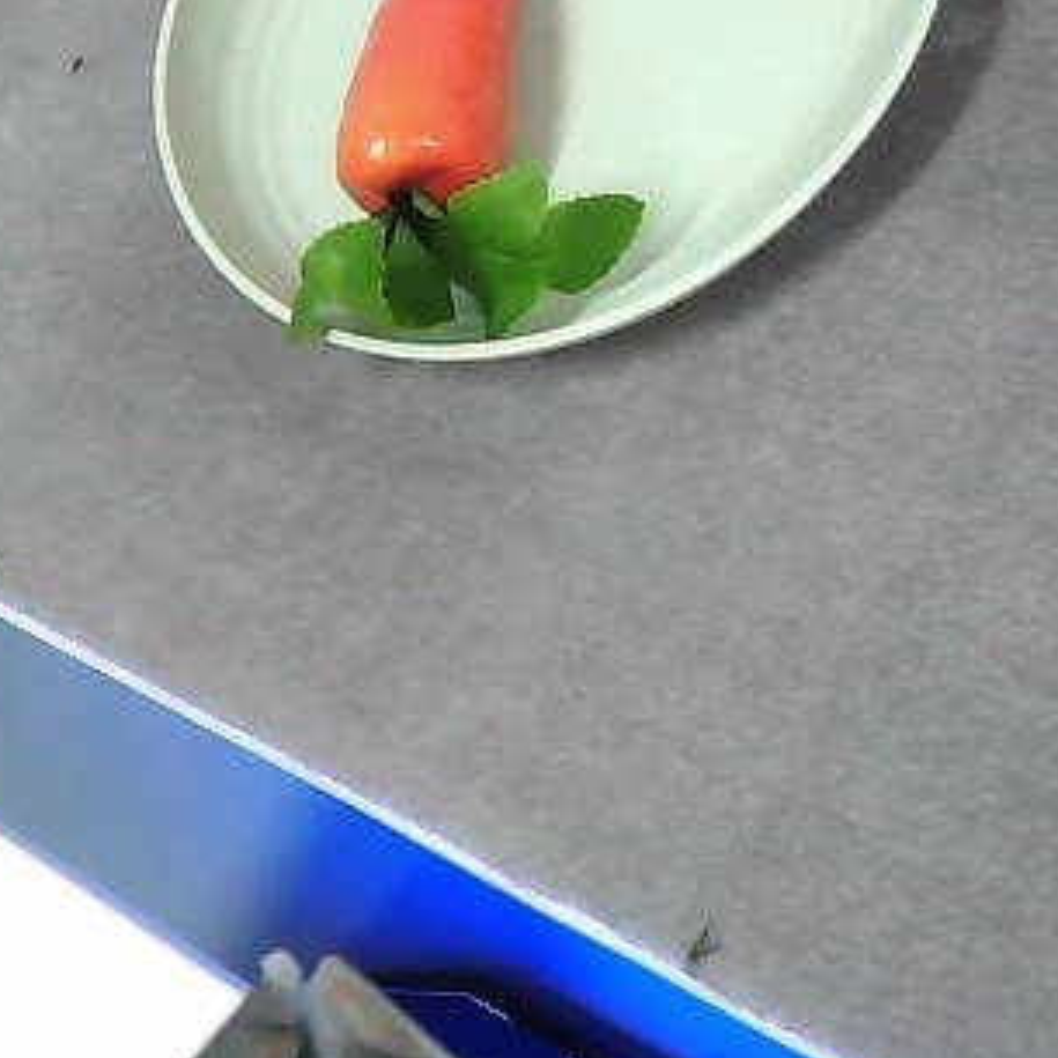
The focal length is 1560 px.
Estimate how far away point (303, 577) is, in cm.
38.8
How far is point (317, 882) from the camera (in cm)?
109.1
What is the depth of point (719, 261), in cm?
33.4
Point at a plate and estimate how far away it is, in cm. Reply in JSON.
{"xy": [716, 39], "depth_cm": 38.0}
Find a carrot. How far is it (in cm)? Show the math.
Location: (431, 91)
Opposite edges: (367, 39), (508, 51)
Span in the image = √((508 - 367)² + (51 - 39)²) = 142 px
Real span ≈ 3.4 cm
Distance = focal length · real span / span in the image = 1560 · 3.4 / 142 = 37.4 cm
